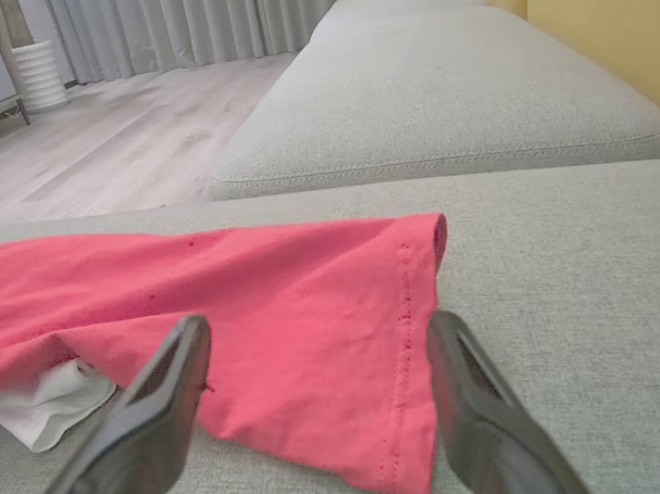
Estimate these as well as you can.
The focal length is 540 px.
What is the distance between the camera and the point at (260, 466)? -> 0.20 m.
Are the camera and the point at (145, 26) more than 1.6 m apart? Write 1 for yes and 0 for no. -> 1
I need the actual distance from the point at (145, 26) to the point at (522, 291), not the on-screen one. -> 4.04 m.
